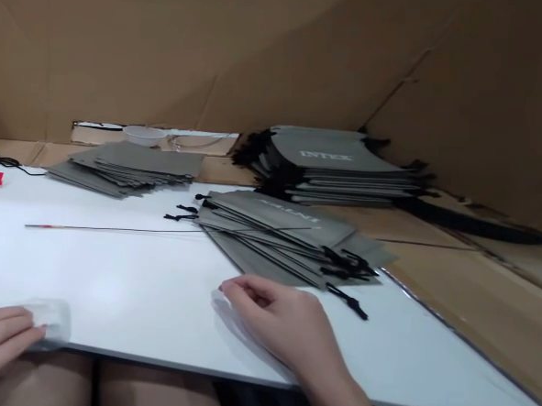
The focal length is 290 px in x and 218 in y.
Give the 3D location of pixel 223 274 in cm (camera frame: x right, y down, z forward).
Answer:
(-4.6, 12.1, 42.4)

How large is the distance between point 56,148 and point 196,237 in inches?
17.20

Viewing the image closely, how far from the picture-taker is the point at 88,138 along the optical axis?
65.9cm

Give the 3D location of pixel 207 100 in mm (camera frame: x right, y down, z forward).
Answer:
(-104, -303, 709)

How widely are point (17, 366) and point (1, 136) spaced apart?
0.649 metres

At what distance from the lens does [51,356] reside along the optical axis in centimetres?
30.8

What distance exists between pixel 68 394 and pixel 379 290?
41.4 centimetres

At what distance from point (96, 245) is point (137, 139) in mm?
465

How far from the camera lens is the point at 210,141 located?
93.7cm

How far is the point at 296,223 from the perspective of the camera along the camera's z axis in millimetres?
551

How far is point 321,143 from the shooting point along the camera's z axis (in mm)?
802

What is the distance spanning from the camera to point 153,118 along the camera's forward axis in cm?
68.7

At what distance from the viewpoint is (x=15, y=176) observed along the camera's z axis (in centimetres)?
42.5

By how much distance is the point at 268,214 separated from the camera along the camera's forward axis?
1.826 feet

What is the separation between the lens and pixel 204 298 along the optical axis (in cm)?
37.3

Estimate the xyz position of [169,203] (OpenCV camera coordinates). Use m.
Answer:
(-0.141, 0.003, 0.536)
